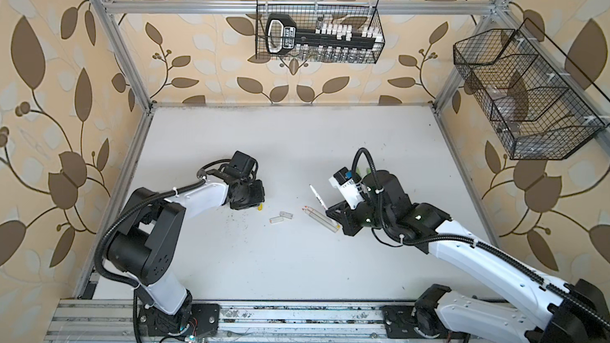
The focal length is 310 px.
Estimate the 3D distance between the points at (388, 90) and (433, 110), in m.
0.211
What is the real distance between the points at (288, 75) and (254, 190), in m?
0.513
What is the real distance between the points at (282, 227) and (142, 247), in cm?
51.2
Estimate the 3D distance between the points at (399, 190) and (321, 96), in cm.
69.5
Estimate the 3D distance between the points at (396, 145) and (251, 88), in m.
0.588
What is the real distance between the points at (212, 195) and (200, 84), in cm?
68.8
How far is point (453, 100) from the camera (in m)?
1.202
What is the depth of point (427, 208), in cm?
58.8
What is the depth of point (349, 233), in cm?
69.2
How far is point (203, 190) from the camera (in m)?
0.604
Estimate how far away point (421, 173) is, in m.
1.020
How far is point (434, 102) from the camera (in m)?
1.263
